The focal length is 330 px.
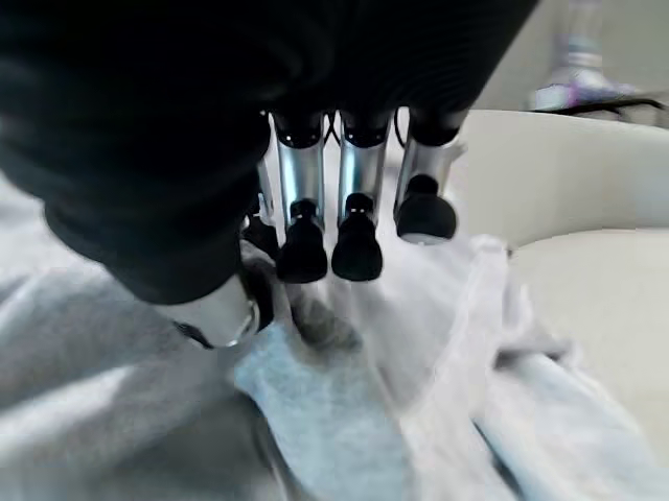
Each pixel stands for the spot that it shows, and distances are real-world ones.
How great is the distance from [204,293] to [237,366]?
64 millimetres

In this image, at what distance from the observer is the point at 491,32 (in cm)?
6.2

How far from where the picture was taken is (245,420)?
5.24 inches

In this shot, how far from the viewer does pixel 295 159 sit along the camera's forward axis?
0.119 m

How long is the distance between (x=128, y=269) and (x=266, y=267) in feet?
0.198

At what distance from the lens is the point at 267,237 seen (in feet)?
0.483

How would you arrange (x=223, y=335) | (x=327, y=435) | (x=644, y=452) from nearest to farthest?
(x=223, y=335)
(x=327, y=435)
(x=644, y=452)

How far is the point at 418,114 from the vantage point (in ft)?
0.294

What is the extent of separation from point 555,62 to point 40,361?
1254 mm

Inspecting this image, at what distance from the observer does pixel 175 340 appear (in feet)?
0.428

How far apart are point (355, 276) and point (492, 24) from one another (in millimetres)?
79

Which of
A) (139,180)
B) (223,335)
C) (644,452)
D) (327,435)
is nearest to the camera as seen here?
(139,180)

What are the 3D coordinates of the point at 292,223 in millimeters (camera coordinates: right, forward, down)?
(-10, 129, -17)

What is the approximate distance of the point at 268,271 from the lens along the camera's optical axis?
0.124 m

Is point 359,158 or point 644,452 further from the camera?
point 644,452

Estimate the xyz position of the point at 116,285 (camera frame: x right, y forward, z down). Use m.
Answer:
(-0.077, 0.126, 0.007)

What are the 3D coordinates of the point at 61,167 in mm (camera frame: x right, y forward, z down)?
(-37, 48, -14)

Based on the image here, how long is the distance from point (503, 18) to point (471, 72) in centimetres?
1.2

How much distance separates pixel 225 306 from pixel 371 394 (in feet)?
0.245

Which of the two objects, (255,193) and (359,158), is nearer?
(255,193)

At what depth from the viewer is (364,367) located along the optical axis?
13.3 cm

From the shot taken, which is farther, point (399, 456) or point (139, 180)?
point (399, 456)

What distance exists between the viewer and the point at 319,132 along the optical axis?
0.378ft
